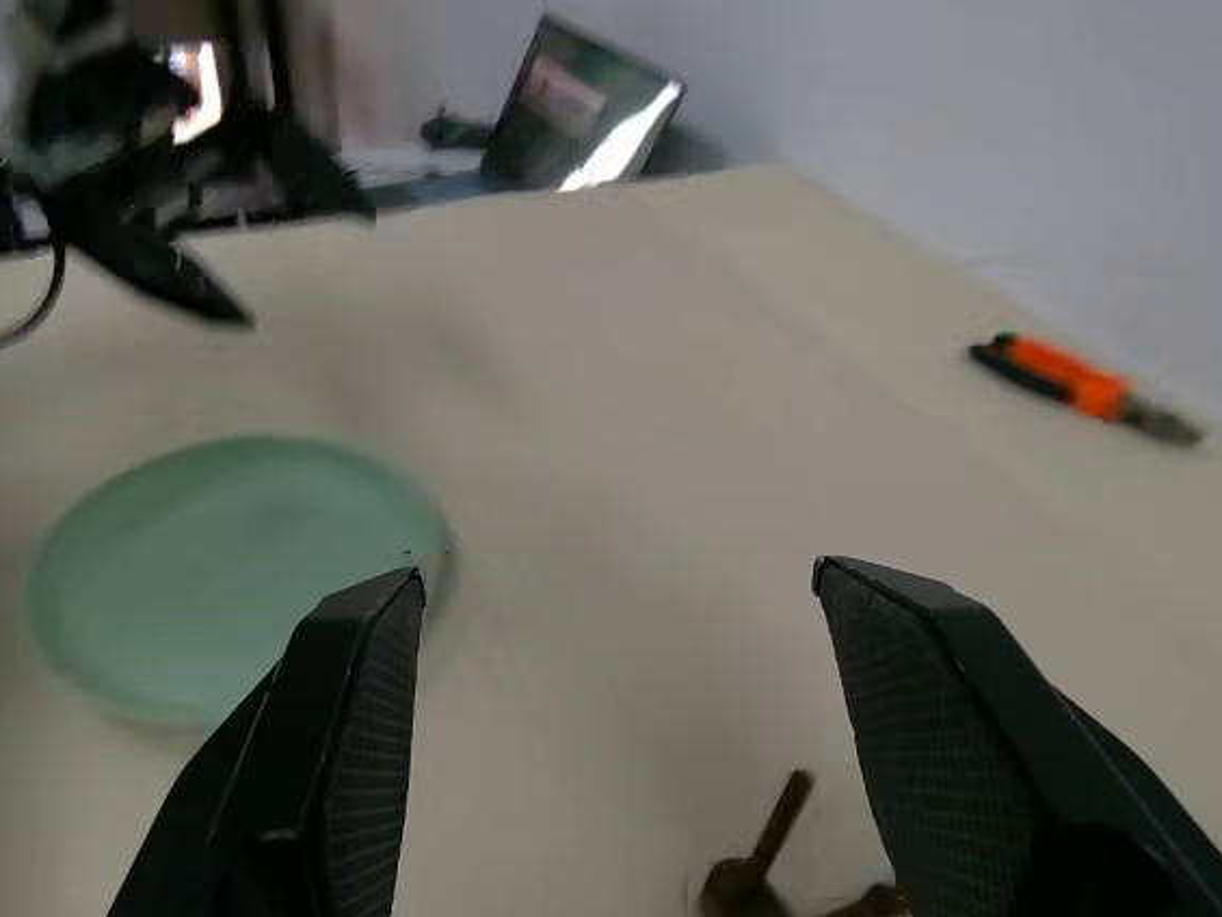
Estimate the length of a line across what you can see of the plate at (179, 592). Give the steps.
Physical span ≈ 17.6 cm
Opposite edges: (60, 672), (375, 461)
Span in pixels = √((375 - 60)² + (672 - 461)²) = 379 px
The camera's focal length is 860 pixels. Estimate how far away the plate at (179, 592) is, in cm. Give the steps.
Distance from the camera = focal length · physical span / span in pixels = 860 · 17.6 / 379 = 39.9 cm
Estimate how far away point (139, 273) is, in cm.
32.7
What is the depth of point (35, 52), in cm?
29.5
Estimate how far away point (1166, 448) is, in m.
0.553
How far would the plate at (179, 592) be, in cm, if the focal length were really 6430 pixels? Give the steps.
Distance from the camera = focal length · physical span / span in pixels = 6430 · 17.6 / 379 = 298.6 cm
